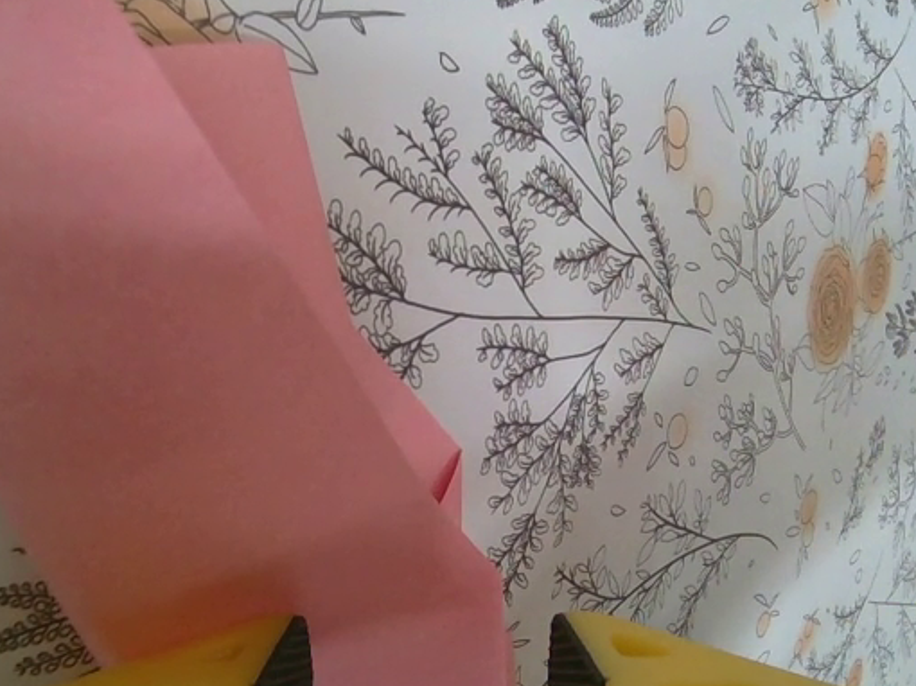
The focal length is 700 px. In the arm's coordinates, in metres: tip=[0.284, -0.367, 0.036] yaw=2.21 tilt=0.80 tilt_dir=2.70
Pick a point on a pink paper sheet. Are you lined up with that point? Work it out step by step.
Pink paper sheet: pixel (78, 288)
Going straight down, the gripper lands at: (368, 611)
Offset right in the image ≈ -0.038 m
Offset up in the image ≈ 0.047 m
Image right, in the arm's axes = (cos(yaw), sin(yaw)) = (cos(2.21), sin(2.21)) = (-0.597, 0.803)
Image up, in the arm's axes = (-sin(yaw), cos(yaw)) = (-0.803, -0.597)
Move = offset right * image right + offset up * image up = -0.038 * (-0.597, 0.803) + 0.047 * (-0.803, -0.597) = (-0.015, -0.059) m
Goal = tip + move = (0.284, -0.367) + (-0.015, -0.059) = (0.269, -0.426) m
Length of the move = sqrt((-0.015)^2 + (-0.059)^2) = 0.061 m
Lined up (within 0.02 m)? 0.061 >= 0.02, so no
